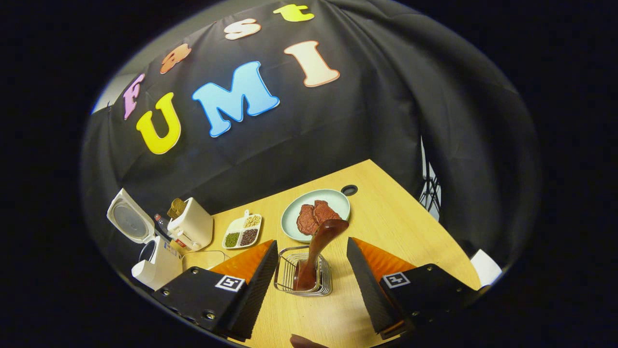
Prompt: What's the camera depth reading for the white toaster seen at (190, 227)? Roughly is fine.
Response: Its depth is about 404 mm.

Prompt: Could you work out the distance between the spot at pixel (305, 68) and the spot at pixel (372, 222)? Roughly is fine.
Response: About 694 mm apart.

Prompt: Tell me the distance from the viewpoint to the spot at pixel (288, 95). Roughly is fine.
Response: About 578 mm from the camera.

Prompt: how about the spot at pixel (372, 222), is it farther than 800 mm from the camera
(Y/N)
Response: N

